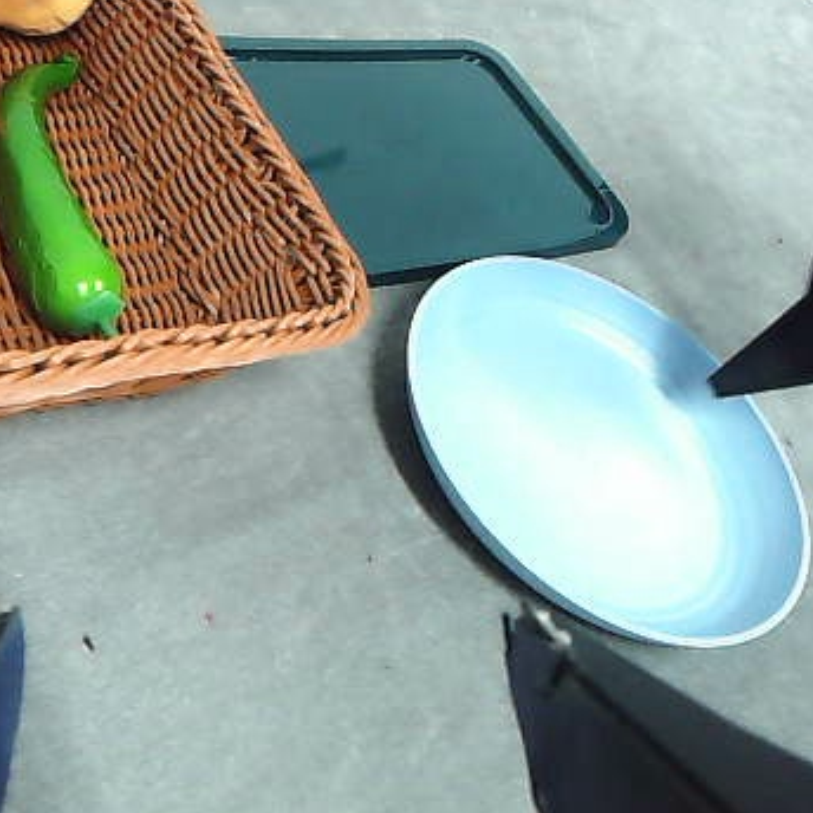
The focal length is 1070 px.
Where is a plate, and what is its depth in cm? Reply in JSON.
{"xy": [627, 492], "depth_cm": 47.4}
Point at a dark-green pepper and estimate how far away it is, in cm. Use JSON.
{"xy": [72, 275], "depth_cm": 36.0}
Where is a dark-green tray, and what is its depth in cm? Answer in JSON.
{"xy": [433, 152], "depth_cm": 56.8}
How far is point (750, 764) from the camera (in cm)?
9.0
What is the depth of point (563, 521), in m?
0.45
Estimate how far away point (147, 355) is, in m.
0.32
